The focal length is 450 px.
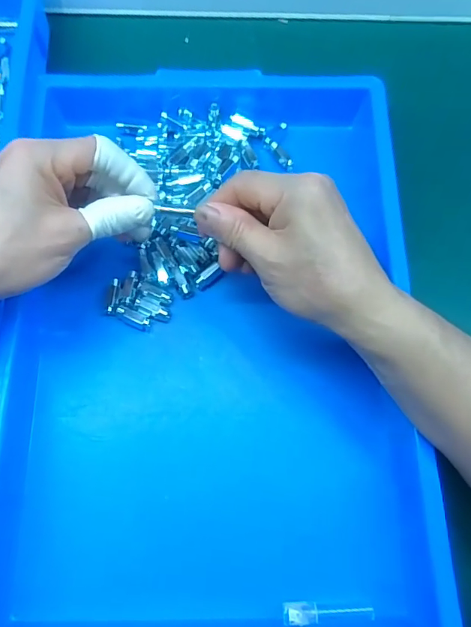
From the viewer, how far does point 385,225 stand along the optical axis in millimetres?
341

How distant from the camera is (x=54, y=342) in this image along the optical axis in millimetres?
338

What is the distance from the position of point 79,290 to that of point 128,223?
93mm

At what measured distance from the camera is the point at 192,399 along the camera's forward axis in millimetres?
329

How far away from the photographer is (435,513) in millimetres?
271

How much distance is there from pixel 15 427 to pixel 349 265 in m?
0.24

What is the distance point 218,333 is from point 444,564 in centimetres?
21.0

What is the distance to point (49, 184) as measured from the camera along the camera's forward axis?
0.26 m

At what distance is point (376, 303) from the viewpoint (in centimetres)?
25.2

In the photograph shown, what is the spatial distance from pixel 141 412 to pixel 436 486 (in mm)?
203

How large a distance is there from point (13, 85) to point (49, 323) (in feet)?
0.61

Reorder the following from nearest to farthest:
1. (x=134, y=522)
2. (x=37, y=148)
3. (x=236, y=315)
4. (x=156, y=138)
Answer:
(x=37, y=148) → (x=134, y=522) → (x=236, y=315) → (x=156, y=138)

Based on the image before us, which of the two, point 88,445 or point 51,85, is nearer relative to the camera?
point 88,445

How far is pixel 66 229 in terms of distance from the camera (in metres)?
0.26

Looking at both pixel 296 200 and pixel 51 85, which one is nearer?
pixel 296 200

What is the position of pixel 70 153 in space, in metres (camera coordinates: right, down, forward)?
(-0.096, -0.092, 0.259)

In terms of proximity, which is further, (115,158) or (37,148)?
(115,158)

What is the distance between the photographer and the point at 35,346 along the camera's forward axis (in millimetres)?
336

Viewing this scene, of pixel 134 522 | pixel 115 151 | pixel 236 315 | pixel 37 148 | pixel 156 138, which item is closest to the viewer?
pixel 37 148

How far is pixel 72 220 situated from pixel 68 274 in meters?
0.10

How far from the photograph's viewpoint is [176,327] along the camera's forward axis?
1.139 feet

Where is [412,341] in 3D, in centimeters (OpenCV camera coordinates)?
(9.8, 1.7, 25.0)

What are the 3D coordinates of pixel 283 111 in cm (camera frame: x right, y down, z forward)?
(4.1, -17.6, 40.0)
